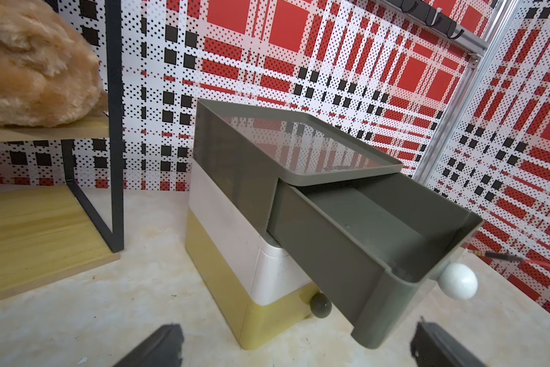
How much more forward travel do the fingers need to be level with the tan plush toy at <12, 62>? It's 13.2 centimetres.
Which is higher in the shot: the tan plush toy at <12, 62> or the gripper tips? In the shot, the tan plush toy at <12, 62> appears higher than the gripper tips.
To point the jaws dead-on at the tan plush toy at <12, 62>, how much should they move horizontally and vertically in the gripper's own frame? It's 19.8 centimetres left and 8.6 centimetres up in the gripper's frame.
